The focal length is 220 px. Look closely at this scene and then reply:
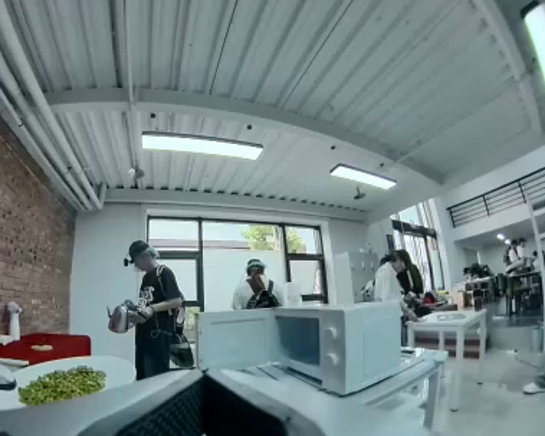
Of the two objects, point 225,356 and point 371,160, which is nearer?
point 225,356

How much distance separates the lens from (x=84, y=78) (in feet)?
3.544

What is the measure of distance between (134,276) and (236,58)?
99.87 inches

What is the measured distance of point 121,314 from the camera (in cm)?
96.6

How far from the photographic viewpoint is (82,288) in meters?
1.864

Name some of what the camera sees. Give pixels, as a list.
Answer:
- peas (63, 383)

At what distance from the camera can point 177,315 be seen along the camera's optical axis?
1.246 metres

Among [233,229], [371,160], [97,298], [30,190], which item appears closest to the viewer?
[30,190]

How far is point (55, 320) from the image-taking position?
131.9cm

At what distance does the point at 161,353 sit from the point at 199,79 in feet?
6.493

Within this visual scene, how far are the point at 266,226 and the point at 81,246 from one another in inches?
110.43

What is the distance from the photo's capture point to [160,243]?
275.3 cm

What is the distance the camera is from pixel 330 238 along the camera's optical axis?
3.784 metres

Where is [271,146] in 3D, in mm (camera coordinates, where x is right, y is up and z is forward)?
(3, 764, 2353)

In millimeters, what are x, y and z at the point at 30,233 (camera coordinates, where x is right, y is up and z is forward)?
(-2008, -32, 1103)

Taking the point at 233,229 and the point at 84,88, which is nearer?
the point at 84,88

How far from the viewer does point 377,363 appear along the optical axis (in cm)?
50.0

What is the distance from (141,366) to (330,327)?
1308 millimetres
